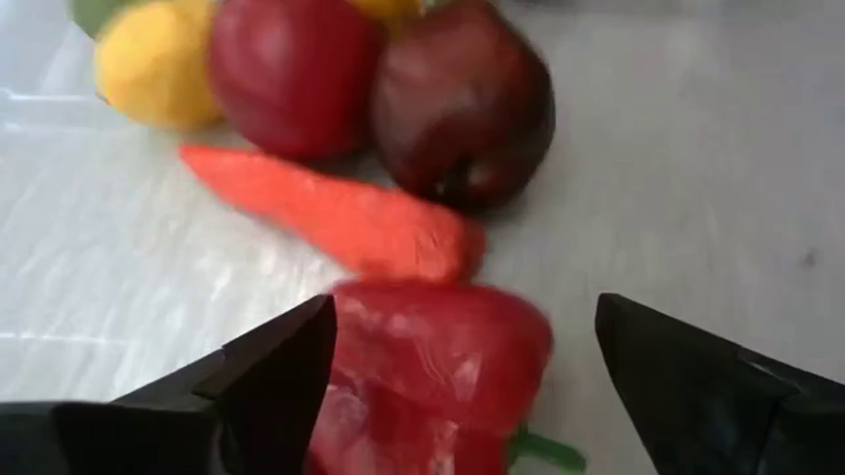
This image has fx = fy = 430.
**If your eyes travel up the frame, which of the carrot located at [337, 218] or the red pepper located at [436, 363] is the final one they meet?**
the carrot

**Suppose a person claims the carrot located at [337, 218] is closer to the lens than the red pepper located at [436, 363]. Is that person wrong or right?**
wrong

